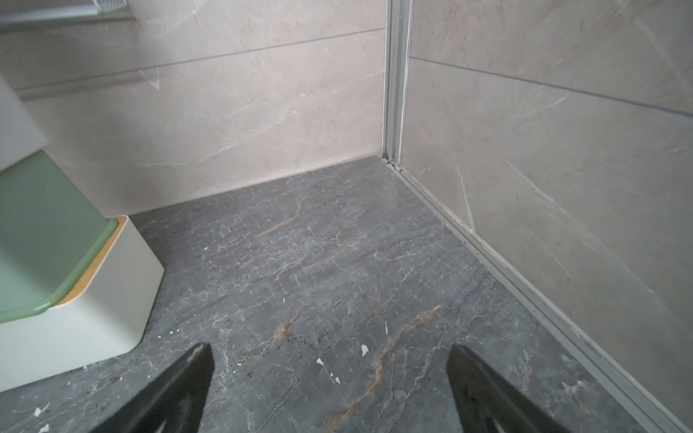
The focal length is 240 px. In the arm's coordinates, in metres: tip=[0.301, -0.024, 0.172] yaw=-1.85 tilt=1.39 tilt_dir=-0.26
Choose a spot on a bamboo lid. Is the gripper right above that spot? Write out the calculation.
Bamboo lid: at (92, 271)
Spot straight below the gripper: below the picture
Gap right in the picture ≈ -0.245 m
Gap up in the picture ≈ 0.113 m
Picture right, in the arm's axes = (cos(yaw), sin(yaw)) = (cos(-1.85), sin(-1.85)) = (-0.276, -0.961)
Picture up, in the arm's axes = (-sin(yaw), cos(yaw)) = (0.961, -0.276)
Move = gap right · picture right + gap up · picture up = -0.245 · (-0.276, -0.961) + 0.113 · (0.961, -0.276) = (0.176, 0.204) m
New position = tip + move = (0.301, -0.024) + (0.176, 0.204) = (0.477, 0.180) m
Distance to move = √(0.176² + 0.204²) = 0.269 m
Lined up (within 0.02 m)? 0.269 ≥ 0.02, so no
